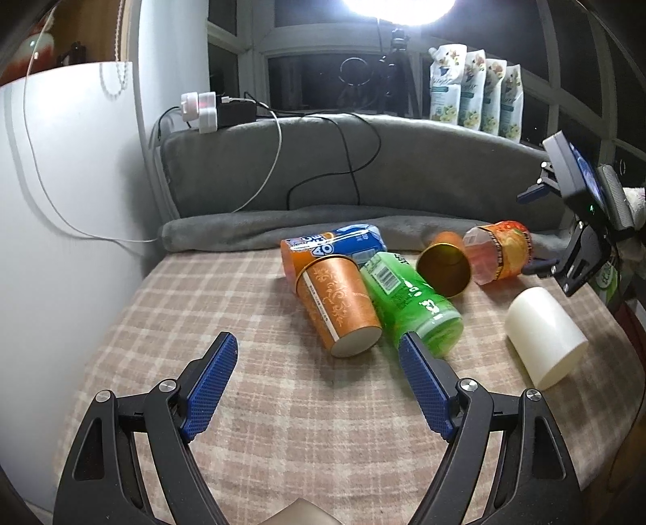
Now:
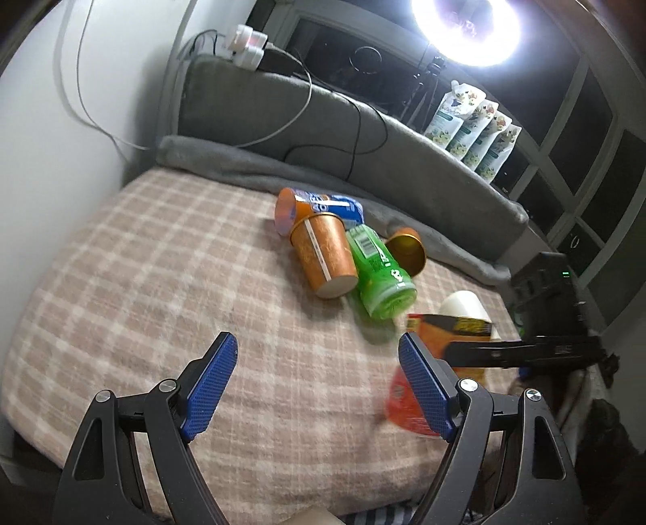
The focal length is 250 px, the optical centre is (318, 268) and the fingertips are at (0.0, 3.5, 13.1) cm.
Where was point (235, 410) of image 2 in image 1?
[241, 499]
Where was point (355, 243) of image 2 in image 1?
[373, 278]
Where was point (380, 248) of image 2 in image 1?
[403, 275]
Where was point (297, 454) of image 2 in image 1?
out of view
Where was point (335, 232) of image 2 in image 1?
[340, 276]
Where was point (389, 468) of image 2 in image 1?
out of view
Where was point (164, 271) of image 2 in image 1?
[173, 362]
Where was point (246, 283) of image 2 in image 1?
[254, 360]
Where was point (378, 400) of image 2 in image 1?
[423, 471]
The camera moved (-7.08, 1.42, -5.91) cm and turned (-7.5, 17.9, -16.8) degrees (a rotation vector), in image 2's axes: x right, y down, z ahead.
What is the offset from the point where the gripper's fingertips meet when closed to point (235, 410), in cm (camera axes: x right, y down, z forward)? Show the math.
Same point in image 1: (241, 499)
Lens distortion: too large to triangulate
Depth: about 16.5 cm
Right of the camera: about -6.5 cm
Down from the camera: about 11.2 cm
Offset = (right, down, depth) - fingertips = (-6.5, 11.2, 16.5) - (0.0, 3.5, 13.1) = (-6.5, 7.7, 3.4) cm
Between the fingers? no
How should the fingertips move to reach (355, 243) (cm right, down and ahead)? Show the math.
Same point in image 1: (373, 278)
Lens distortion: small
Without the rotation = (373, 278) rotated by (7.5, -17.9, 16.8) degrees = (295, 249)
Disparity in x = 295 - 355 = -60 px
Pixels from centre = 295 - 318 = -23 px
Depth = (focal length * move right - pixels from centre * move ahead) / disparity = (250 * (-7.08) - (-23) * (-5.91)) / (-60) = (-1770 - 135.93) / (-60) = -1905.93 / (-60) = 31.8 cm
Right of the camera: about 4.8 cm
Down from the camera: about -3.3 cm
Offset = (right, down, depth) - fingertips = (4.8, -3.3, 31.8) - (0.0, 3.5, 13.1) = (4.8, -6.8, 18.7) cm
Between the fingers? no
